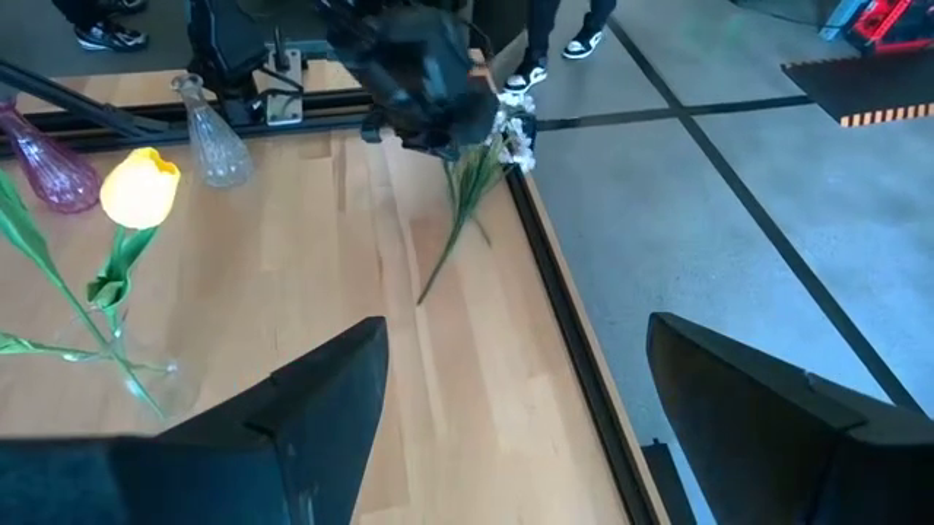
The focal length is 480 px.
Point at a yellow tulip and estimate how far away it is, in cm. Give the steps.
Location: (140, 183)
Edge pixels: (115, 222), (165, 162)
Size in the image = sqrt((165 - 115)**2 + (222 - 162)**2) = 78 px
Actual size ~ 4.4 cm
Depth = focal length * actual size / size in the image = 480 * 4.4 / 78 = 27.1 cm
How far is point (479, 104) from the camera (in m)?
0.497
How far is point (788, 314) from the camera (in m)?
1.551
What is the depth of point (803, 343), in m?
1.489
